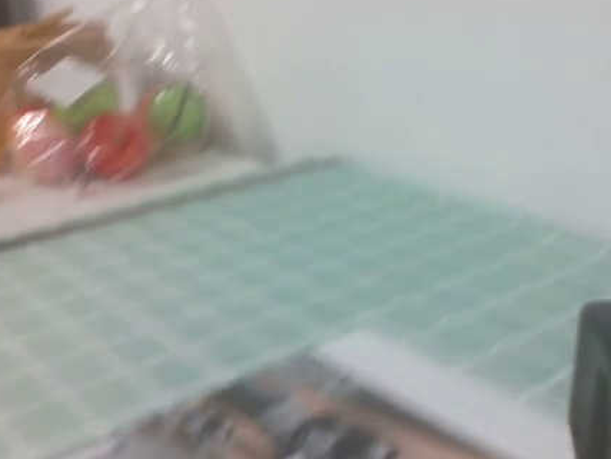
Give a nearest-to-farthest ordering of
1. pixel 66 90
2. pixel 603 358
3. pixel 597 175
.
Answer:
pixel 603 358
pixel 597 175
pixel 66 90

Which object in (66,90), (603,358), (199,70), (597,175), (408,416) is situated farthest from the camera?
(199,70)

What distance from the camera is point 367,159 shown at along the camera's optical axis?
90.0cm

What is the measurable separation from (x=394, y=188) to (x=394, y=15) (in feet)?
0.547

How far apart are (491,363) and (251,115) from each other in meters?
0.606

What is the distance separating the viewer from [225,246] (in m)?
0.721

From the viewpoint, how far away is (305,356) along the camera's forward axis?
0.525 meters

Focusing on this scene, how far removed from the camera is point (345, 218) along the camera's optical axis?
77.0cm

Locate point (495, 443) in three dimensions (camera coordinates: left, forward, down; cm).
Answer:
(-9.3, 42.4, 10.5)

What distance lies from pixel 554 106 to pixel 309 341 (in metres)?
0.308

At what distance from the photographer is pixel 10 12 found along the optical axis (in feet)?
4.992

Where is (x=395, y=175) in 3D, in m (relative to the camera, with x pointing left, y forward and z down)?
(-0.093, 0.886, -0.056)

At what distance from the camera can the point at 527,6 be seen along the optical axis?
2.279ft

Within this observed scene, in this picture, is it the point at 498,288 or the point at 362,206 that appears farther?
the point at 362,206

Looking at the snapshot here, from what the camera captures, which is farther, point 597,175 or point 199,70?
point 199,70

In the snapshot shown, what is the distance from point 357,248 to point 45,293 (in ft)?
0.785

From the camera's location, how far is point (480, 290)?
600 millimetres

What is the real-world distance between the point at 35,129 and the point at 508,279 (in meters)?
0.559

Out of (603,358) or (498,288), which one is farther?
(498,288)

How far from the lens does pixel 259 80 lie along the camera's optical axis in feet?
3.309

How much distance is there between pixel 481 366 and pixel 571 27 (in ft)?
1.022

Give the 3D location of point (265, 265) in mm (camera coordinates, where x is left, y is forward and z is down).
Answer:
(31, 672, 28)

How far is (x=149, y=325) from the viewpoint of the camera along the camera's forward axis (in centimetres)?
58.4
